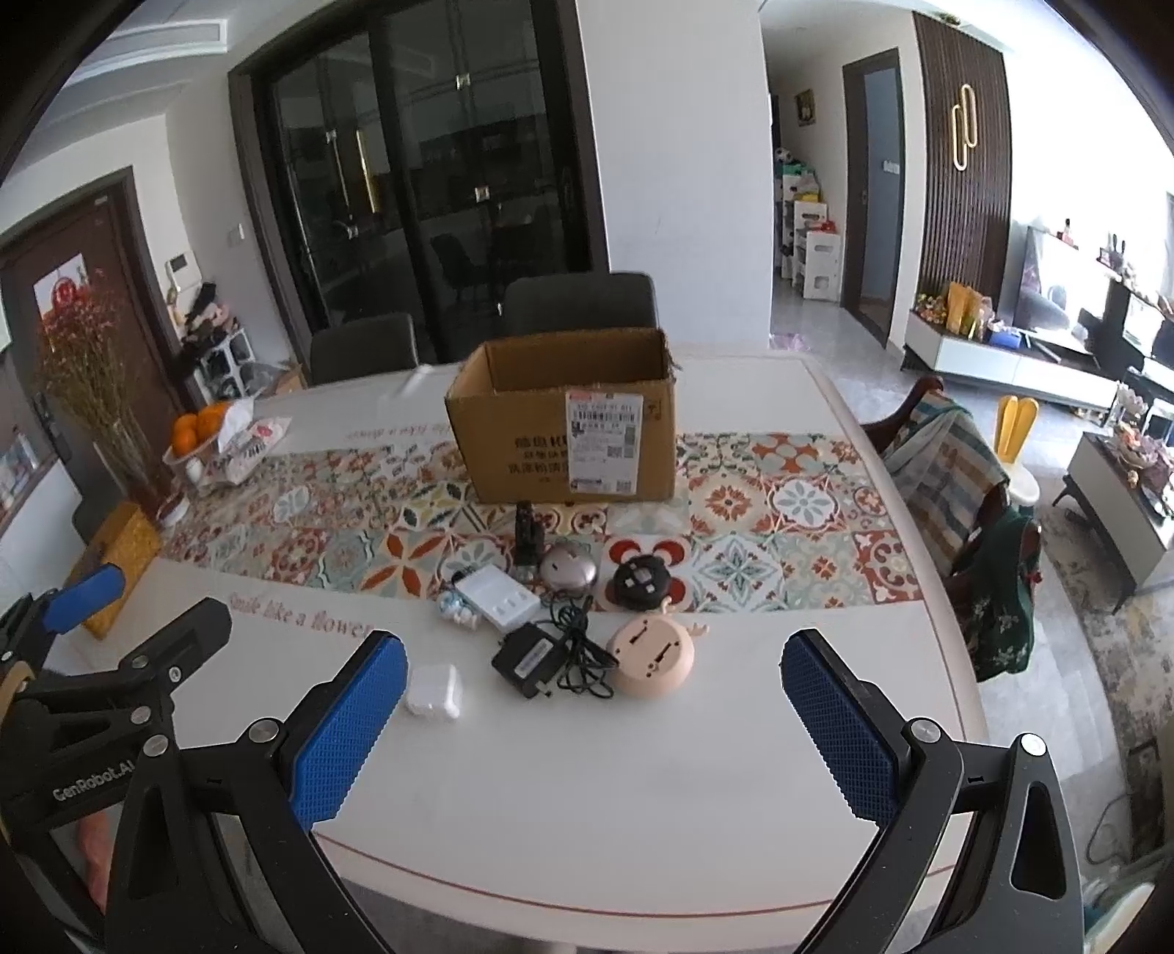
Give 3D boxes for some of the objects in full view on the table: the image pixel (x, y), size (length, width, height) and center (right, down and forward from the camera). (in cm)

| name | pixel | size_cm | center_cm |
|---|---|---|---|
| pink round device | [654, 652] | [6.8, 6.6, 3.8] | [5.1, 14.6, 33.7] |
| black power adapter | [529, 657] | [5.3, 5.1, 3.4] | [-4.6, 15.2, 35.1] |
| silver computer mouse | [565, 567] | [4.9, 4.4, 3.1] | [-1.7, 9.3, 42.1] |

